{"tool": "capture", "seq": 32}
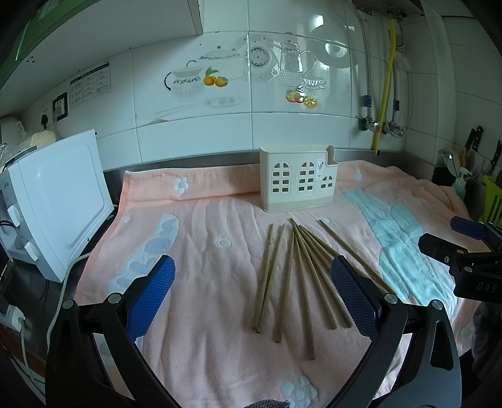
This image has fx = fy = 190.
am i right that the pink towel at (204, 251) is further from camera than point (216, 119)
Nope
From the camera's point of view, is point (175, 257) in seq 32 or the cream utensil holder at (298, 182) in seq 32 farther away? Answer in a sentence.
Between the cream utensil holder at (298, 182) in seq 32 and point (175, 257) in seq 32, the object deeper in the scene is the cream utensil holder at (298, 182) in seq 32.
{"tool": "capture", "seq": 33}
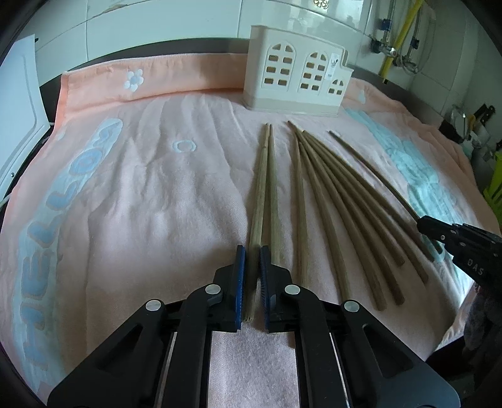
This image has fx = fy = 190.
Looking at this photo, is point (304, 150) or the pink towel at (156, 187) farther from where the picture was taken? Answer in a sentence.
When point (304, 150) and the pink towel at (156, 187) are compared by camera distance, the farther is point (304, 150).
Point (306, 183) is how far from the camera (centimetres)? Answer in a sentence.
The z-distance from the camera to point (306, 183) is 18.5 cm.
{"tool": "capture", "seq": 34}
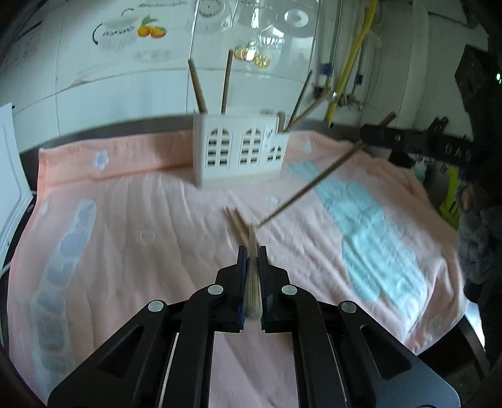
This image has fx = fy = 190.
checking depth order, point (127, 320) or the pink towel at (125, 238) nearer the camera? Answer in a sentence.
Between point (127, 320) and the pink towel at (125, 238), the one more in the foreground is point (127, 320).
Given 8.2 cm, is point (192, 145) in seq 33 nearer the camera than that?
Nope
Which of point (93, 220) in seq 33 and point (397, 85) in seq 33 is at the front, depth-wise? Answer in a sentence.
Of point (93, 220) in seq 33 and point (397, 85) in seq 33, the camera is closer to point (93, 220) in seq 33.
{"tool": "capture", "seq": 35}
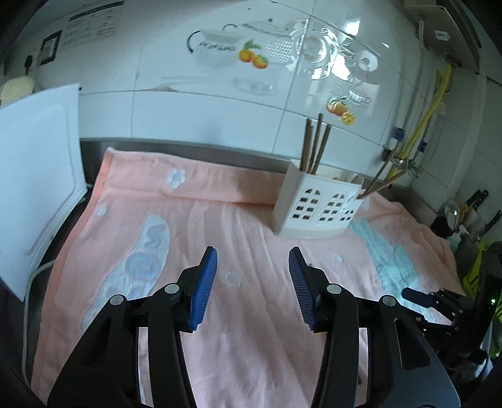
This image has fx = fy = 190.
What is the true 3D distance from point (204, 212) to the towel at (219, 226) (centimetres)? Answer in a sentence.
The vector from point (204, 212) to the towel at (219, 226) has a length of 4.6 cm.
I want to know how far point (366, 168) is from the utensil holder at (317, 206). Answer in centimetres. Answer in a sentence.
The utensil holder at (317, 206) lies at a distance from point (366, 168) of about 30.8 cm.
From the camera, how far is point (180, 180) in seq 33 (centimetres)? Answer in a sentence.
By my estimate, point (180, 180) in seq 33 is 16.4 cm from the camera.
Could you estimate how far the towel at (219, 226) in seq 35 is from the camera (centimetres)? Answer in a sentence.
By my estimate, the towel at (219, 226) in seq 35 is 36.2 cm from the camera.
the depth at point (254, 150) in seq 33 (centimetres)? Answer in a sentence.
The z-distance from the camera to point (254, 150) in seq 33 is 20.8 cm.
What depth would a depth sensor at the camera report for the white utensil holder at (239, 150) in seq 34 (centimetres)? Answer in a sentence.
The white utensil holder at (239, 150) in seq 34 lies at roughly 34.1 cm from the camera.
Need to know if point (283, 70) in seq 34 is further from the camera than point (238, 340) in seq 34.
Yep
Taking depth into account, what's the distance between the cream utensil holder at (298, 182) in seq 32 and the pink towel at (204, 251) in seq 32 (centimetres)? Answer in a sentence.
The distance separating the cream utensil holder at (298, 182) in seq 32 and the pink towel at (204, 251) in seq 32 is roughly 25.3 cm.
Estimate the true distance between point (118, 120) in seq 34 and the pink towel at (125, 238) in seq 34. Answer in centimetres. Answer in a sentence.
Point (118, 120) in seq 34 and the pink towel at (125, 238) in seq 34 are 27.8 cm apart.
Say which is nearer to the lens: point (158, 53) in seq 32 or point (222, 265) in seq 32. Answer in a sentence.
Of point (158, 53) in seq 32 and point (222, 265) in seq 32, nearest the camera position is point (222, 265) in seq 32.
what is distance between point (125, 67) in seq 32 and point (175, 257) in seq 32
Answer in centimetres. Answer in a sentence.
The 3D distance between point (125, 67) in seq 32 and point (175, 257) in seq 32 comes to 52.9 cm.
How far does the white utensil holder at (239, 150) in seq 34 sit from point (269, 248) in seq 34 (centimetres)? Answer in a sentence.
The segment joining point (269, 248) in seq 34 and the white utensil holder at (239, 150) in seq 34 has a length of 18.0 cm.
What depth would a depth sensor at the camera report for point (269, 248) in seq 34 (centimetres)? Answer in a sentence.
Seen from the camera, point (269, 248) in seq 34 lies at a depth of 26.5 cm.
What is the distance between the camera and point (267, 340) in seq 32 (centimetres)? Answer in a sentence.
The camera is separated from point (267, 340) in seq 32 by 18.6 cm.
